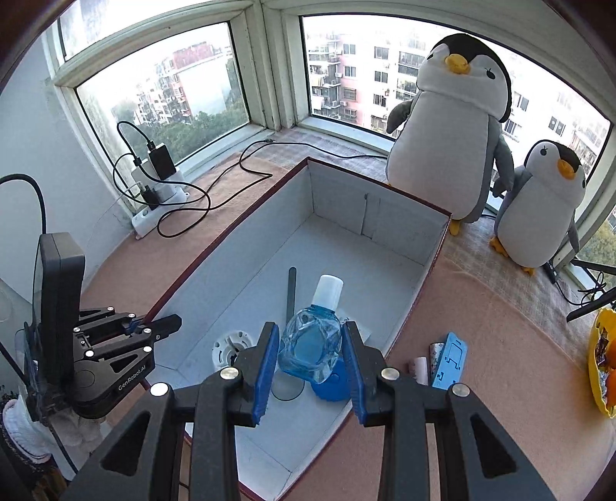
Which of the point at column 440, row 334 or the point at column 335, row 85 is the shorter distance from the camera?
The point at column 440, row 334

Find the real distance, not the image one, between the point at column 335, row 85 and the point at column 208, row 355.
23.0 inches

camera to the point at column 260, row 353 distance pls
3.5 inches

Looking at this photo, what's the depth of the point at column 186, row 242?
14.1 inches

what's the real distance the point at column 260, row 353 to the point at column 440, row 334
9.6 inches

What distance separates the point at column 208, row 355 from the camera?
10.1 inches

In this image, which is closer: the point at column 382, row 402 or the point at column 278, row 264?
The point at column 382, row 402

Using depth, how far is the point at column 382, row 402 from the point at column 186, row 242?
15.0 inches

